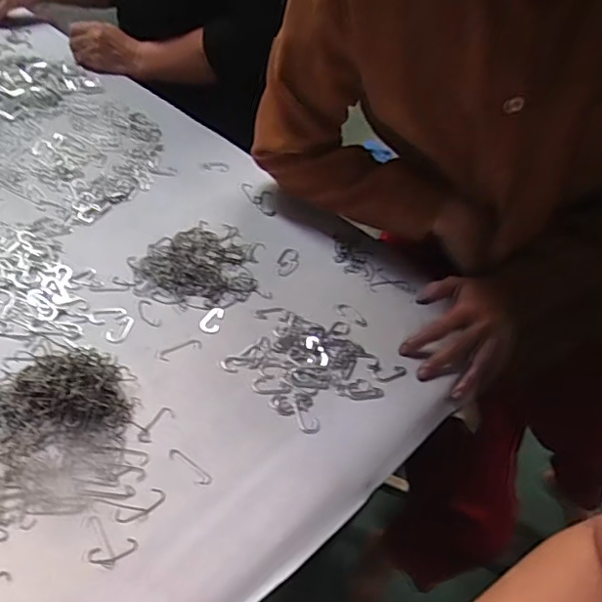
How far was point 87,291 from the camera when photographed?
553mm

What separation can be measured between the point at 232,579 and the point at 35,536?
0.15m

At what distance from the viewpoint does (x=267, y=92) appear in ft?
2.13

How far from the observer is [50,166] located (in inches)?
27.56

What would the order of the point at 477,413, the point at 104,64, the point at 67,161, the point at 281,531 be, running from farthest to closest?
the point at 104,64, the point at 67,161, the point at 477,413, the point at 281,531

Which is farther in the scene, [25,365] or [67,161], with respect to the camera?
[67,161]

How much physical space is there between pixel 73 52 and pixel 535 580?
96.1 centimetres

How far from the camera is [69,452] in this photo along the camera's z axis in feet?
1.36

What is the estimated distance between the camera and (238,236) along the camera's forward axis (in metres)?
0.68

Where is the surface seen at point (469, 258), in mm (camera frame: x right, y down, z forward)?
(173, -41, 645)

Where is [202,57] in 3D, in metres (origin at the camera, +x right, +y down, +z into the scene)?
(-0.164, -0.385, 0.920)

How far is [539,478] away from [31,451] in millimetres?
1282

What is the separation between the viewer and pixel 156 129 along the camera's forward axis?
81.2 cm

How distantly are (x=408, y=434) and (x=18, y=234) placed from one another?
18.44 inches

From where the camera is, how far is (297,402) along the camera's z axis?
1.687ft

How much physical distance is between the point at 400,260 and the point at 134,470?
428 millimetres

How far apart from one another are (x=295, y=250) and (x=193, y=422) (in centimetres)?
27.6

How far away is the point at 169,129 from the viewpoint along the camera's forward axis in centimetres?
81.8

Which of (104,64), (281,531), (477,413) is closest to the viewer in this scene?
(281,531)

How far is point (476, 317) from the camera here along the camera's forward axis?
0.61 meters

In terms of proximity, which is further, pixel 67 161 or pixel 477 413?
pixel 67 161

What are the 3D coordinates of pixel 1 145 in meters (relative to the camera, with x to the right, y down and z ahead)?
(-0.403, -0.210, 0.710)

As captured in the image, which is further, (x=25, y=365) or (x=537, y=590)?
(x=25, y=365)
